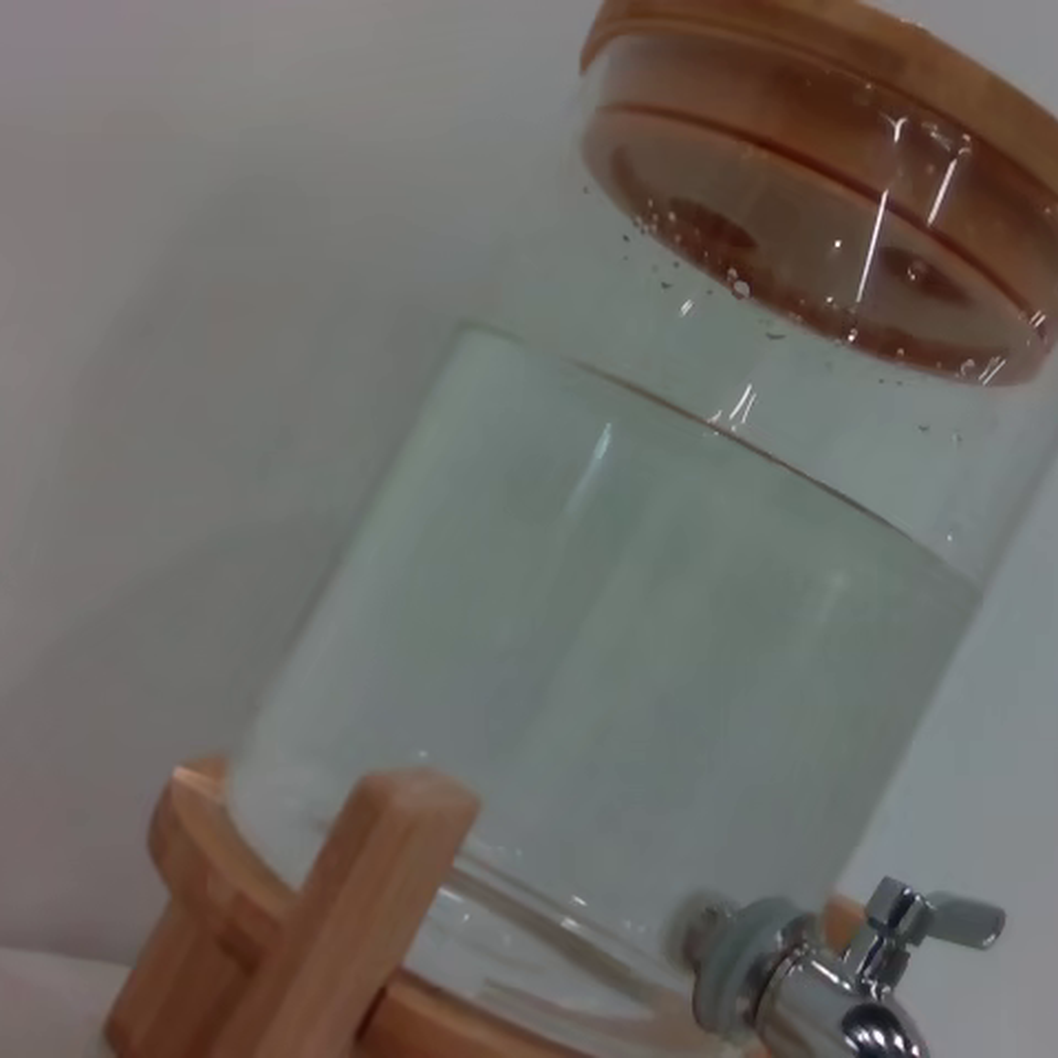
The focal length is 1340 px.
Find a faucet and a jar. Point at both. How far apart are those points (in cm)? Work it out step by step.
Faucet: at (770, 981), depth ≈ 27.9 cm
Jar: at (779, 353), depth ≈ 28.1 cm
Offset in the image plane ≈ 13.1 cm
Depth offset = 28.1 − 27.9 = 0.2 cm
Total distance = √(offset in the image plane² + depth offset²) = √(13.1² + 0.2²) = 13.1 cm
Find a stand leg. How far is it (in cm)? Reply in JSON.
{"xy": [402, 825], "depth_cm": 23.2}
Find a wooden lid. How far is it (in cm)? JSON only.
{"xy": [843, 34], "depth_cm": 27.0}
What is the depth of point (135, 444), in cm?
40.2
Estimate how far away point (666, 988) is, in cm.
29.1
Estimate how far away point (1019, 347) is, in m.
0.308
